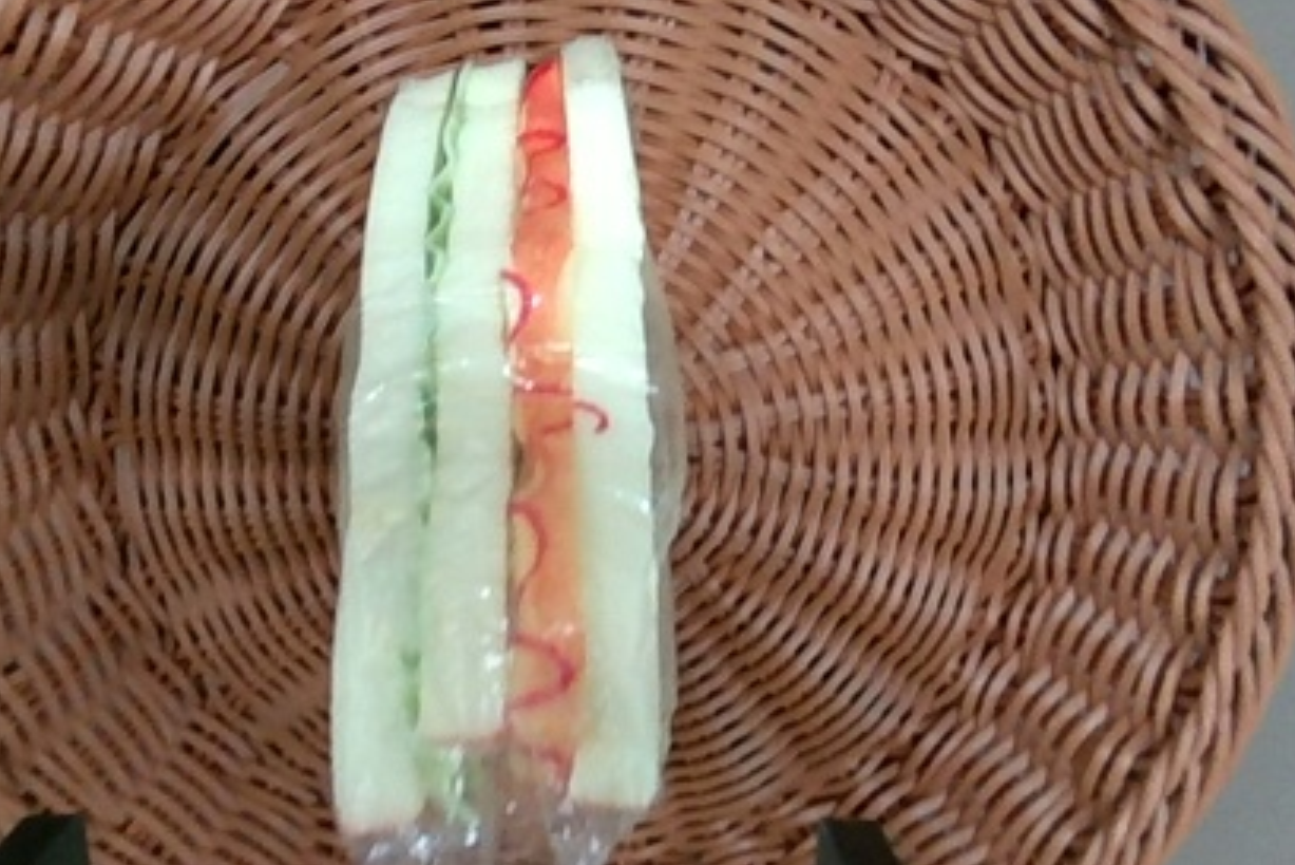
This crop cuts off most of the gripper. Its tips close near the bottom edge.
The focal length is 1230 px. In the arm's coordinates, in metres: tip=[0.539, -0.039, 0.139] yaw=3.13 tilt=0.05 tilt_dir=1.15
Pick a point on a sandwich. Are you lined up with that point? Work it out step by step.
Sandwich: pixel (498, 457)
Going straight down, the gripper lands at: (467, 802)
Error right in the image ≈ 0.004 m
Error up in the image ≈ 0.043 m
Image right, in the arm's axes = (cos(yaw), sin(yaw)) = (cos(3.13), sin(3.13)) = (-1.000, 0.012)
Image up, in the arm's axes = (-sin(yaw), cos(yaw)) = (-0.012, -1.000)
Move = error right * image right + error up * image up = 0.004 * (-1.000, 0.012) + 0.043 * (-0.012, -1.000) = (-0.005, -0.043) m
Target = tip + move = (0.539, -0.039) + (-0.005, -0.043) = (0.534, -0.082) m
Length of the move = sqrt((-0.005)^2 + (-0.043)^2) = 0.043 m
Lined up (within 0.02 m)? 0.043 >= 0.02, so no
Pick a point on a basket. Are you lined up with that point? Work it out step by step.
Basket: pixel (1049, 302)
Going straight down, the gripper lands at: (467, 802)
Error right in the image ≈ 0.120 m
Error up in the image ≈ 0.057 m
Image right, in the arm's axes = (cos(yaw), sin(yaw)) = (cos(3.13), sin(3.13)) = (-1.000, 0.012)
Image up, in the arm's axes = (-sin(yaw), cos(yaw)) = (-0.012, -1.000)
Move = error right * image right + error up * image up = 0.120 * (-1.000, 0.012) + 0.057 * (-0.012, -1.000) = (-0.121, -0.056) m
Target = tip + move = (0.539, -0.039) + (-0.121, -0.056) = (0.418, -0.095) m
Length of the move = sqrt((-0.121)^2 + (-0.056)^2) = 0.133 m
Lined up (within 0.02 m)? 0.133 >= 0.02, so no
